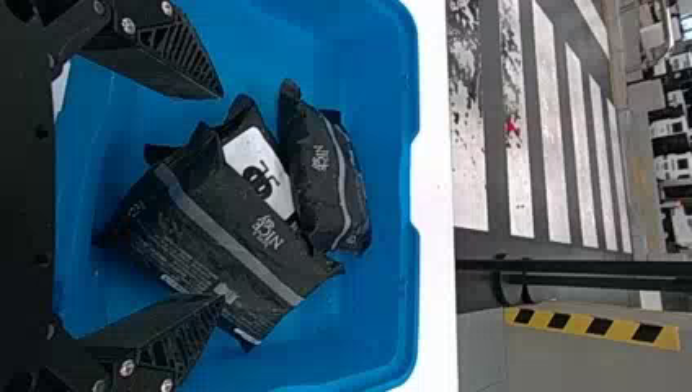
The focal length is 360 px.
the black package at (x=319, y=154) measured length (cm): 11
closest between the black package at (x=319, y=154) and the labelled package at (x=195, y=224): labelled package
